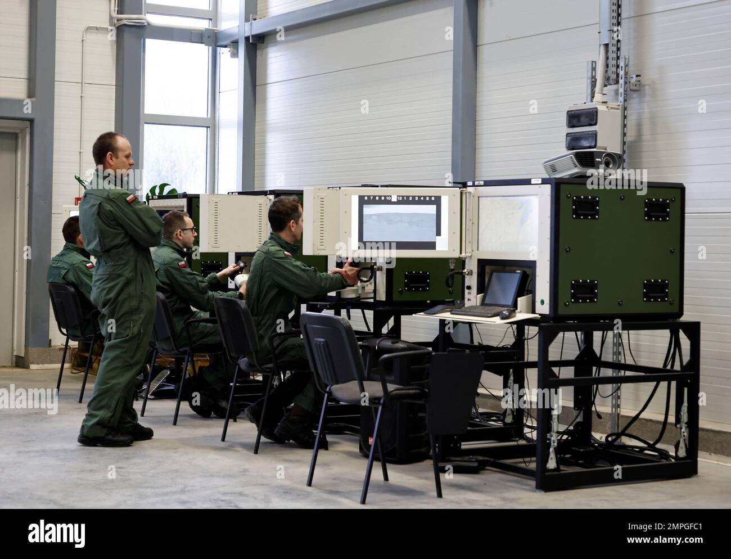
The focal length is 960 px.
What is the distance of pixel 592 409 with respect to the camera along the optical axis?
17.9 ft

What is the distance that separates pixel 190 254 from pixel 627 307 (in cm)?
342

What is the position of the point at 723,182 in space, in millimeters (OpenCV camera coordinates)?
(2063, -559, 5508)

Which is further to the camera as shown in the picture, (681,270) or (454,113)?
(454,113)

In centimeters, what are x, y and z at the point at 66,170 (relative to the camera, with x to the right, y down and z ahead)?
(-280, -102, 893)

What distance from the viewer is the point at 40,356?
8.73m

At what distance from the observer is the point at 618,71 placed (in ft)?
19.5

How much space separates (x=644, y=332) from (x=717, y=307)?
53cm

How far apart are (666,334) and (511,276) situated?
1547mm

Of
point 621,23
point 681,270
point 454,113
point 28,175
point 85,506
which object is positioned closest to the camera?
point 85,506

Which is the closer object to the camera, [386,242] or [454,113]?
[386,242]

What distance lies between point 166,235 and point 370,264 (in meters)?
1.50

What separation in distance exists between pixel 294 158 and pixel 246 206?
2.47 m

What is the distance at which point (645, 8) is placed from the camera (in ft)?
19.5

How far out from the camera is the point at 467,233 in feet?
16.9

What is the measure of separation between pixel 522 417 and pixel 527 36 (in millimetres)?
2923

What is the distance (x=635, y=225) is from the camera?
4688 mm

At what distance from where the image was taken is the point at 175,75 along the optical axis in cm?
991

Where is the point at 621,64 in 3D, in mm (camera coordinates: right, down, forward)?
(1588, -1333, 5938)

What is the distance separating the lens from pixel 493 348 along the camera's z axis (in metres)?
5.28

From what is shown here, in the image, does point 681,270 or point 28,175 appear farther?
point 28,175

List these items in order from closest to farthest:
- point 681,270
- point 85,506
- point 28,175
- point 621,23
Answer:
1. point 85,506
2. point 681,270
3. point 621,23
4. point 28,175

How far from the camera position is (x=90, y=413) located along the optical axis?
5.22 meters
